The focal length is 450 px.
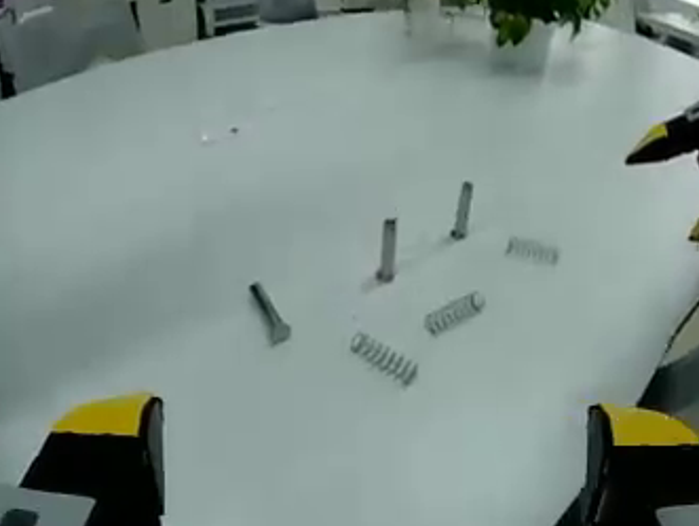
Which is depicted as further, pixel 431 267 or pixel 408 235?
pixel 408 235

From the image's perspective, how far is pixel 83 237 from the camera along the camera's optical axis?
1.380 feet

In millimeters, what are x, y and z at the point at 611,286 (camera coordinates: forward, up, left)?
(371, -29, -246)

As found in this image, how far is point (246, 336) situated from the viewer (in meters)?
0.336

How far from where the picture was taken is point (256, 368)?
31.4 centimetres

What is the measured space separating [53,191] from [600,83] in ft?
3.564

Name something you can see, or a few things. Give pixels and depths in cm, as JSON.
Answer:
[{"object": "spring", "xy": [385, 353], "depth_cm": 32.6}]

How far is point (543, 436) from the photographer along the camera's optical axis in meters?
0.268

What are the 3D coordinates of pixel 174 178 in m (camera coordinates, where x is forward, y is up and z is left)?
(0.511, 0.098, 0.216)

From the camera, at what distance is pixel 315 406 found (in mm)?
292

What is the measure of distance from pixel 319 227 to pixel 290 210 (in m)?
0.044

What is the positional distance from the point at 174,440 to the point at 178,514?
0.175 feet

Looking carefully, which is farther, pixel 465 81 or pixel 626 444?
pixel 465 81

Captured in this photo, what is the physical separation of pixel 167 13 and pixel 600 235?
2.950 meters

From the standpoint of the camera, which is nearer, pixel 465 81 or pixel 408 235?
pixel 408 235

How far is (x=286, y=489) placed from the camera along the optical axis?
0.247 m

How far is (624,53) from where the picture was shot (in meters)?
1.151

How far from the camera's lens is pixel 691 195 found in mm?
491
